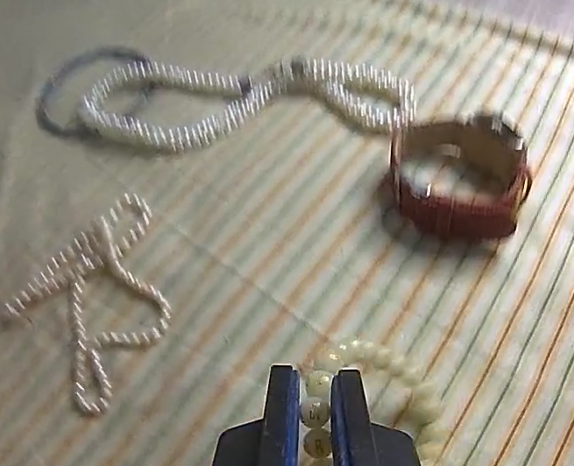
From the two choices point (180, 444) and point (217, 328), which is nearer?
point (180, 444)

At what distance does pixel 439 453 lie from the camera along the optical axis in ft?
0.505

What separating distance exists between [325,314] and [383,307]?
0.84 inches

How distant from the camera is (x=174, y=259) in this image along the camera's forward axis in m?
0.218

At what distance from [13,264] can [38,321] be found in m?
0.035

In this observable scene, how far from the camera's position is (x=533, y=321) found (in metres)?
0.182

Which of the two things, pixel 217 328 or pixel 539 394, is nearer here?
pixel 539 394

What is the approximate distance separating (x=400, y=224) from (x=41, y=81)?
9.23 inches

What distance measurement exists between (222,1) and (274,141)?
0.136 metres

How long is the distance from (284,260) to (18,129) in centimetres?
18.1

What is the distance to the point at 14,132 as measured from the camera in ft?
0.905

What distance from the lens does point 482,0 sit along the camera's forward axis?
0.308 m

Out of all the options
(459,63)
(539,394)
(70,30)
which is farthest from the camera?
(70,30)

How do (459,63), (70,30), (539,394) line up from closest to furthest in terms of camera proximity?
(539,394)
(459,63)
(70,30)

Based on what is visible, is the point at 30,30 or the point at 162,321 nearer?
the point at 162,321

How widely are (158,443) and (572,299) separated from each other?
0.162 m

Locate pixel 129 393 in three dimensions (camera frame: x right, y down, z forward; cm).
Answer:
(-5.8, 5.9, 18.7)

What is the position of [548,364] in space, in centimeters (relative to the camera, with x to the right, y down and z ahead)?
(9.3, 4.7, 17.2)

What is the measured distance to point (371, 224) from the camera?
0.708 ft

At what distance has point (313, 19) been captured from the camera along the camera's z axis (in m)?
0.301

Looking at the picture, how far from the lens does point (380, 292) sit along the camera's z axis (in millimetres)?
198

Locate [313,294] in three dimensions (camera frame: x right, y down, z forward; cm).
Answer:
(1.0, 2.3, 20.1)

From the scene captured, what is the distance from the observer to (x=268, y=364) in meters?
0.186
